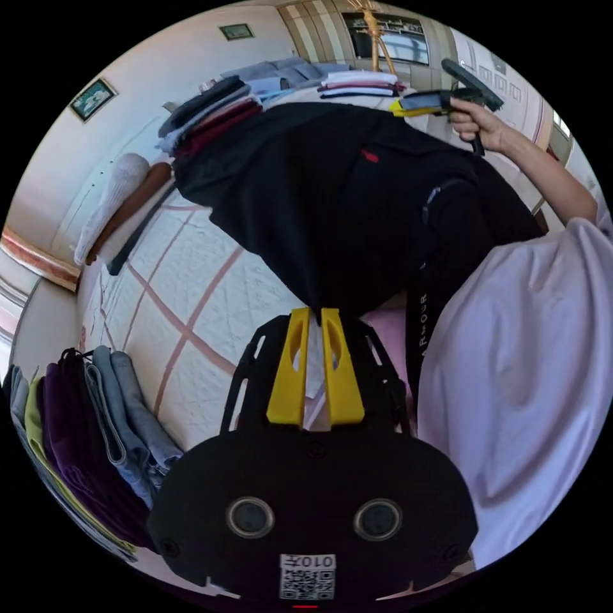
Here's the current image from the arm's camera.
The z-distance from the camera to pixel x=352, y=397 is 6.8cm.
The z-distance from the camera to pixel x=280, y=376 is 7.6cm.
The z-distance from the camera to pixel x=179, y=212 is 29.9cm.
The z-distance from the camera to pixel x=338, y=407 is 6.4cm.
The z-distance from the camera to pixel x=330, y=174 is 21.1cm.
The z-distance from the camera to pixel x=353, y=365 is 8.1cm.
